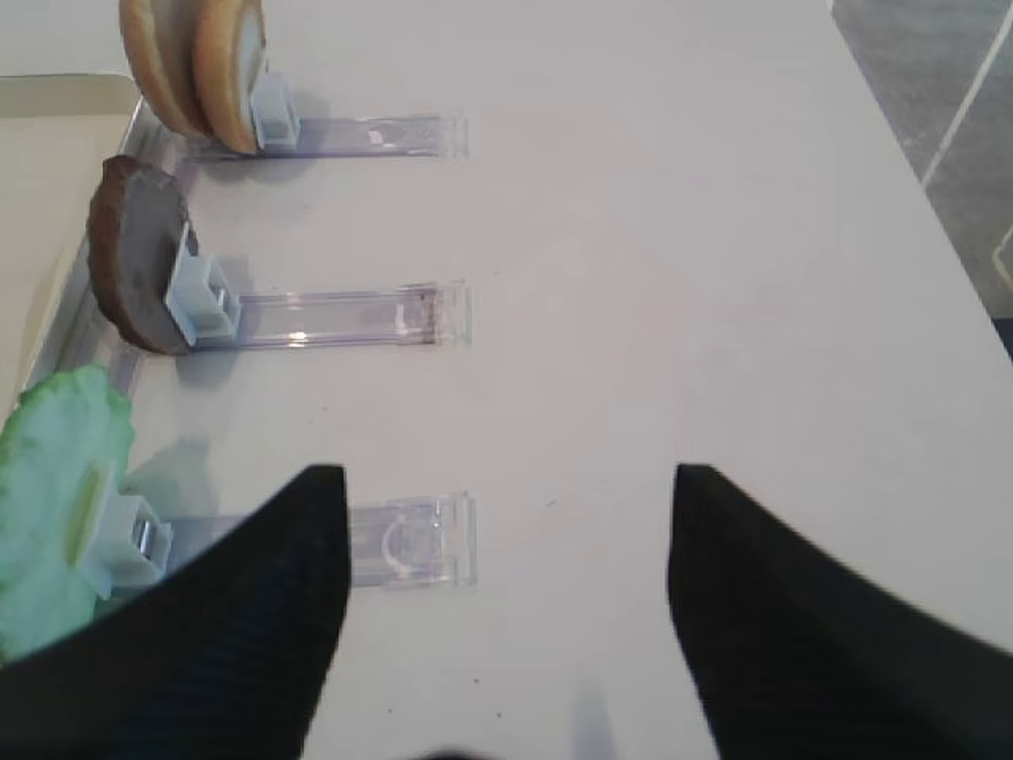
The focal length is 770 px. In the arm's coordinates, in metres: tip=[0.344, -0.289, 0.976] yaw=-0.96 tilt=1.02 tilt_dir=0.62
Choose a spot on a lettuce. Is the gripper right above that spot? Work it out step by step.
Lettuce: at (56, 491)
Spot straight below the gripper: (517, 753)
Gap right in the image ≈ -0.158 m
Gap up in the image ≈ 0.070 m
Image right, in the arm's axes = (cos(yaw), sin(yaw)) = (cos(-0.96), sin(-0.96)) = (0.574, -0.819)
Image up, in the arm's axes = (-sin(yaw), cos(yaw)) = (0.819, 0.574)
Move = gap right * image right + gap up * image up = -0.158 * (0.574, -0.819) + 0.070 * (0.819, 0.574) = (-0.033, 0.170) m
Target = tip + move = (0.344, -0.289) + (-0.033, 0.170) = (0.311, -0.119) m
Distance to move = sqrt((-0.033)^2 + 0.170^2) = 0.173 m
Lined up (within 0.02 m)? 0.173 >= 0.02, so no
